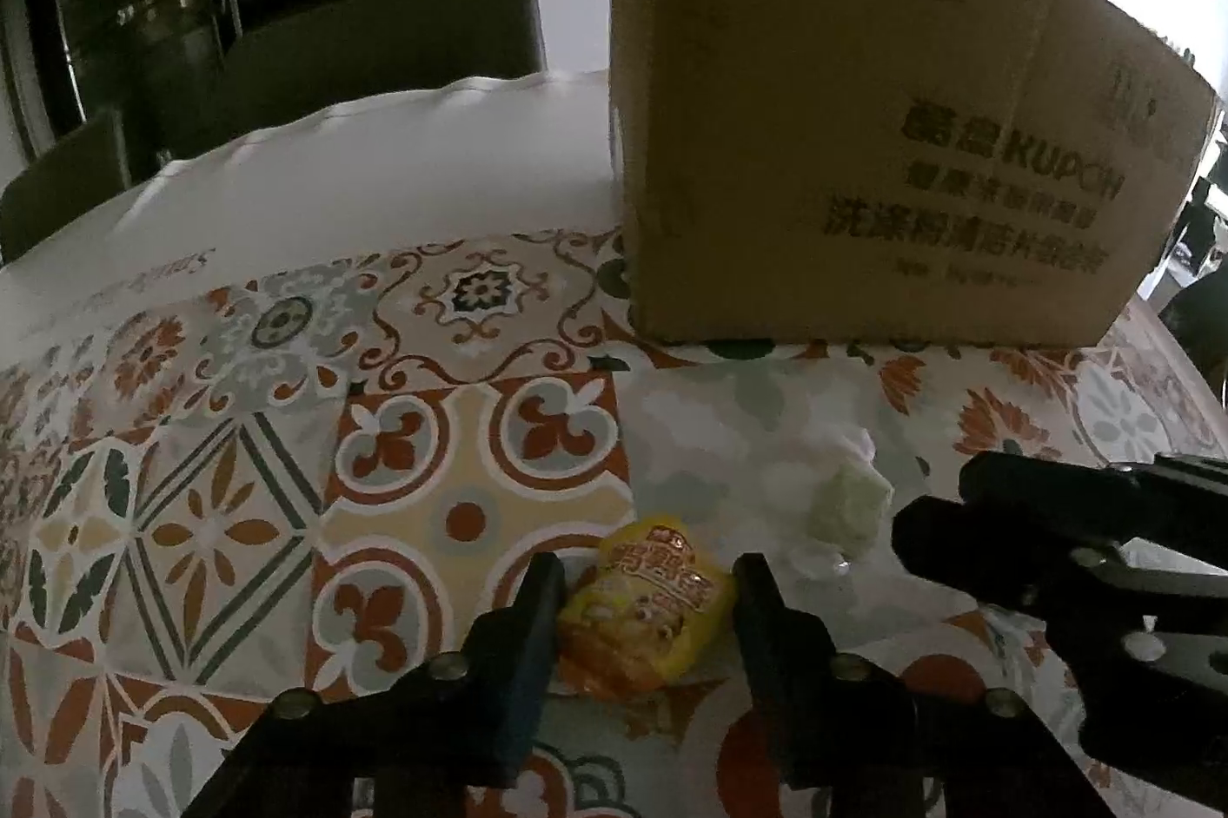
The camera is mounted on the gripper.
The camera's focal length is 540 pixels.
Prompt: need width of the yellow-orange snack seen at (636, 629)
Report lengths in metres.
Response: approx. 0.028 m

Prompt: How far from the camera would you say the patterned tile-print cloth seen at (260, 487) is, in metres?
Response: approx. 0.137 m

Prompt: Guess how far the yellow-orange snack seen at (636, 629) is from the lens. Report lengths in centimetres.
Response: approx. 10.4 cm

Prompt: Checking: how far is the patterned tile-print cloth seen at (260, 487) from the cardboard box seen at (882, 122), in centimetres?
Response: approx. 21.0 cm

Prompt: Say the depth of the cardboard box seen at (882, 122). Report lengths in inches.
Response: approx. 4.4 in

